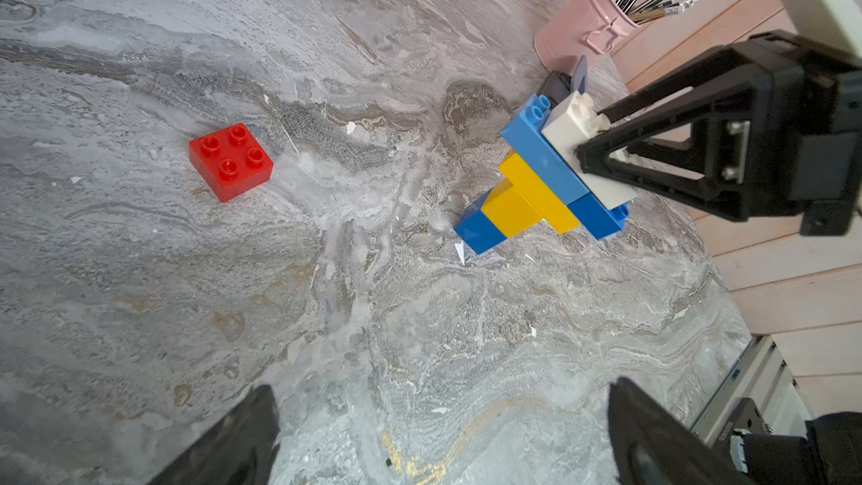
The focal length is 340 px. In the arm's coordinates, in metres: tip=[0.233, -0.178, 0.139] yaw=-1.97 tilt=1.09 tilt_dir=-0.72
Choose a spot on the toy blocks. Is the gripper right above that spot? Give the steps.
Toy blocks: pixel (543, 177)
Where the gripper would land: (324, 405)
Offset right in the picture ≈ 0.088 m
Offset up in the picture ≈ 0.114 m
Picture right, in the arm's axes = (cos(yaw), sin(yaw)) = (cos(-1.97), sin(-1.97)) = (-0.389, -0.921)
Picture up, in the arm's axes = (-sin(yaw), cos(yaw)) = (0.921, -0.389)
Move = offset right · picture right + offset up · picture up = 0.088 · (-0.389, -0.921) + 0.114 · (0.921, -0.389) = (0.071, -0.125) m
New position = tip + move = (0.233, -0.178) + (0.071, -0.125) = (0.304, -0.303) m
Distance to move = √(0.071² + (-0.125)²) = 0.144 m
Lined up (within 0.02 m)? 0.144 ≥ 0.02, so no
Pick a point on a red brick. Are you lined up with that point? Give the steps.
Red brick: pixel (230, 159)
Where the gripper would land: (324, 405)
Offset right in the picture ≈ -0.078 m
Offset up in the picture ≈ 0.110 m
Picture right, in the arm's axes = (cos(yaw), sin(yaw)) = (cos(-1.97), sin(-1.97)) = (-0.389, -0.921)
Picture up, in the arm's axes = (-sin(yaw), cos(yaw)) = (0.921, -0.389)
Move = offset right · picture right + offset up · picture up = -0.078 · (-0.389, -0.921) + 0.110 · (0.921, -0.389) = (0.132, 0.029) m
New position = tip + move = (0.233, -0.178) + (0.132, 0.029) = (0.365, -0.149) m
Distance to move = √(0.132² + 0.029²) = 0.135 m
Lined up (within 0.02 m)? 0.135 ≥ 0.02, so no
